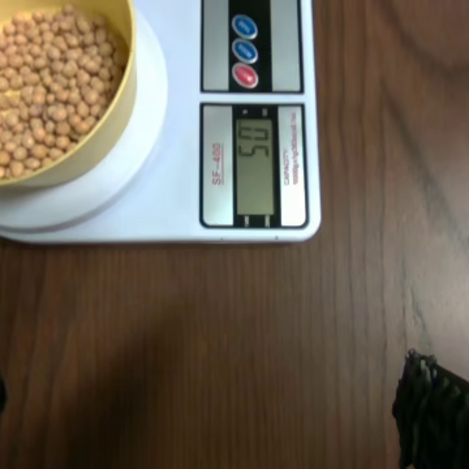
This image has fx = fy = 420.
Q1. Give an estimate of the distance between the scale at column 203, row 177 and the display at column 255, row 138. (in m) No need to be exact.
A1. 0.03 m

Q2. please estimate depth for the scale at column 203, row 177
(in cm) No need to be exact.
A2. 22 cm

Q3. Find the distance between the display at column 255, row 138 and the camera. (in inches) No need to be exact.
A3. 9 in

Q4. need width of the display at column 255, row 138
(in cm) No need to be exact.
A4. 2 cm

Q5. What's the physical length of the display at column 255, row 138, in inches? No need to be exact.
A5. 2 in

